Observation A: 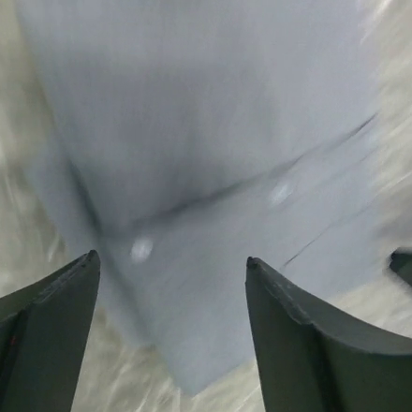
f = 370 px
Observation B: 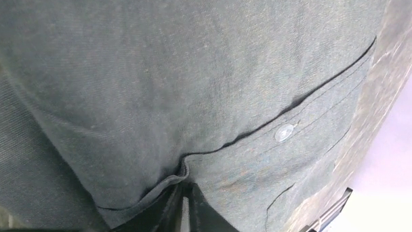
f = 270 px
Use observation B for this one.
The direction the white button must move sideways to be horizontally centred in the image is left.
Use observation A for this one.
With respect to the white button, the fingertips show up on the right side of the frame.
